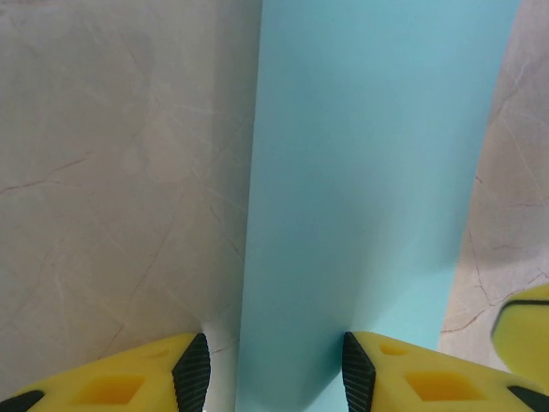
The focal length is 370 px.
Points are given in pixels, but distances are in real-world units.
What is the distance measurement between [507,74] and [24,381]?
15.4cm

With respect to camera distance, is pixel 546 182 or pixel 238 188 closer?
pixel 238 188

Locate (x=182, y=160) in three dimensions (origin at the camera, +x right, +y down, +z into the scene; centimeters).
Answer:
(-1.9, -0.9, 7.7)

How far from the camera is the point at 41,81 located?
0.062m

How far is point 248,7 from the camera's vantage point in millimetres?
74

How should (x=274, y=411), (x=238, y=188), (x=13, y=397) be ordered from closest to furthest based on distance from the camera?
(x=13, y=397) < (x=238, y=188) < (x=274, y=411)

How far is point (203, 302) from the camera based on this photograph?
0.088 meters

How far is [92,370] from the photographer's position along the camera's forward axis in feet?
0.227

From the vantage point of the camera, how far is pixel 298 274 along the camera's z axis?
97 millimetres

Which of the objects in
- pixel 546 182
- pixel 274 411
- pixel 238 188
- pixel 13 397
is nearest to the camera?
pixel 13 397

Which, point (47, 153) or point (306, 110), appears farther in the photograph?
point (306, 110)

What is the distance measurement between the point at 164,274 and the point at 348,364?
0.048 metres

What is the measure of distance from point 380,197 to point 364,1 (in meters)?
0.049

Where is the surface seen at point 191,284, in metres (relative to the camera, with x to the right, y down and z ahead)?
(-0.019, 0.018, 0.086)

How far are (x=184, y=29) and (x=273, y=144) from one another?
30 millimetres

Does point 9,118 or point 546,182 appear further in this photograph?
point 546,182

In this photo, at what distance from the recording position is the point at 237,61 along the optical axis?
3.00 inches

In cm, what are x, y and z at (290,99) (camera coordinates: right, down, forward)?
(0.4, -2.4, 8.3)

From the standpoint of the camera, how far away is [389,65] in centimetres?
9.2

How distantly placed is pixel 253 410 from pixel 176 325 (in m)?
0.038

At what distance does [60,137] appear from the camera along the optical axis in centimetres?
6.5

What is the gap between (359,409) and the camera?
7.8cm

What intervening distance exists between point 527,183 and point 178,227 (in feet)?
0.435
